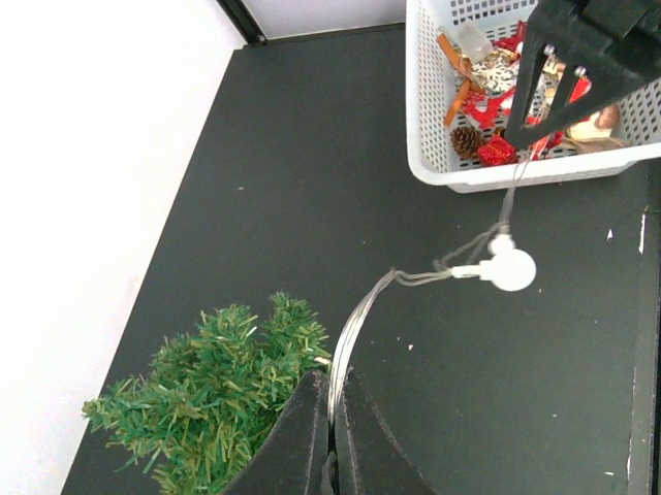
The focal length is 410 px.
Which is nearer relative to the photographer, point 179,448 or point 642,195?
point 179,448

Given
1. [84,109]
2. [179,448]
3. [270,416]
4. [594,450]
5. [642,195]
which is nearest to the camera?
[179,448]

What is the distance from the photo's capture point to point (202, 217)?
69.7 cm

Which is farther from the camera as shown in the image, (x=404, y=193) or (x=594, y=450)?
(x=404, y=193)

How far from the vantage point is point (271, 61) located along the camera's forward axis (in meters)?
0.77

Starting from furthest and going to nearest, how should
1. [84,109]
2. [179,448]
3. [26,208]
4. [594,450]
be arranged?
1. [84,109]
2. [26,208]
3. [594,450]
4. [179,448]

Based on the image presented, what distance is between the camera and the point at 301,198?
24.75 inches

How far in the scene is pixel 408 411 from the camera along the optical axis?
1.523ft

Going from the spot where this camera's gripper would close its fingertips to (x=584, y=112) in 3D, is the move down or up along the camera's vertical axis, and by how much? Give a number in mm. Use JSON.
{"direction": "up", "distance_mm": 111}

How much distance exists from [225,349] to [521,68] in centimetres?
26.9

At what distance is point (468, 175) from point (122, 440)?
1.232 ft

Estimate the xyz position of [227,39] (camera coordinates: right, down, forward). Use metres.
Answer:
(-0.211, -0.425, 0.810)

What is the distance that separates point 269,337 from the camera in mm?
333

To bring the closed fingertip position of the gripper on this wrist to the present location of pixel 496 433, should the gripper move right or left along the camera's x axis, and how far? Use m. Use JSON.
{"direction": "right", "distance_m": 0.172}

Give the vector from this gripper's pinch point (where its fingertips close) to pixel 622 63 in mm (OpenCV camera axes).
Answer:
(146, -128, 106)

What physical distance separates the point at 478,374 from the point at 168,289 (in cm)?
49.3

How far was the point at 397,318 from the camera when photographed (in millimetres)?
506

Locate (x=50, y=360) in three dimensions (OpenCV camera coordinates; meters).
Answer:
(-0.408, 0.159, 0.579)

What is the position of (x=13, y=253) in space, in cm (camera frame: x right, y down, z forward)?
(-41.3, 0.4, 52.0)

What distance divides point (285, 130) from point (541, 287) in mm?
466

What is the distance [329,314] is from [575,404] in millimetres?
294

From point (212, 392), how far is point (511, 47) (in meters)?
0.58

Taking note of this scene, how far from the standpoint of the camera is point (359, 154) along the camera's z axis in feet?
2.01

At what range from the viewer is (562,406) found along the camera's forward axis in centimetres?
40.9

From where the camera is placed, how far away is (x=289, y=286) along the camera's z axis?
58.3 centimetres

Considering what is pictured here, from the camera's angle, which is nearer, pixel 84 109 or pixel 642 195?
pixel 642 195

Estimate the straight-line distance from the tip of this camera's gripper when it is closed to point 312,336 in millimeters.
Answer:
239
